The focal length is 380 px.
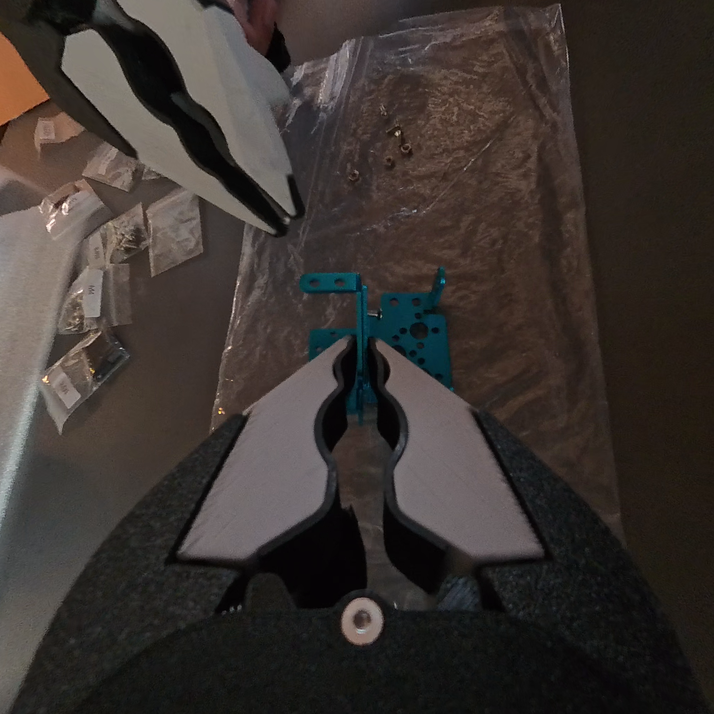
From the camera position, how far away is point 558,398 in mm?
144

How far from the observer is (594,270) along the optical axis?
15.6 centimetres

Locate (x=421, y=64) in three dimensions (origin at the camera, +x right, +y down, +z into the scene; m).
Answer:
(0.038, -0.167, 0.226)

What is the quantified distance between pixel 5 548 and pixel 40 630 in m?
0.054

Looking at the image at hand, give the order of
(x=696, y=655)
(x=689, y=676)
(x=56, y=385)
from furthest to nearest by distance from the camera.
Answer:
(x=56, y=385) → (x=696, y=655) → (x=689, y=676)

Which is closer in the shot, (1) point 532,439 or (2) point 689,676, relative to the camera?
(2) point 689,676

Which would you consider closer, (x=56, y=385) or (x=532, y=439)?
(x=532, y=439)

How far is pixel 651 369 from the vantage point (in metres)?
0.137

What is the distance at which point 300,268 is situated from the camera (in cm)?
20.6

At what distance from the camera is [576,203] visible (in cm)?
16.8

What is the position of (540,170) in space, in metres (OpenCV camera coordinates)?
(0.086, -0.086, 0.179)

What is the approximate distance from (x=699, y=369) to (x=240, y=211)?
0.182 m

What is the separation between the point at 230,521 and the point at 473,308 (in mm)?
135

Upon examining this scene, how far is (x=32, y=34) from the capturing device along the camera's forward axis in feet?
0.509

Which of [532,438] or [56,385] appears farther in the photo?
[56,385]

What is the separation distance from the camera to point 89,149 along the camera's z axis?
0.312 metres

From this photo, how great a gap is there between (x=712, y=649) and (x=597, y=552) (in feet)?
0.320

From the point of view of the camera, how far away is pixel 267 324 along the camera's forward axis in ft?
0.660

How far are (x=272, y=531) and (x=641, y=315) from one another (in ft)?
0.508

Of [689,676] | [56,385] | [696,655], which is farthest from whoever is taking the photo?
[56,385]

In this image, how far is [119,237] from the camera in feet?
0.855

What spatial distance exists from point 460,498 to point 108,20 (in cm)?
21.4

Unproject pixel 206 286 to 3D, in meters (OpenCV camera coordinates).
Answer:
(-0.086, -0.040, 0.224)
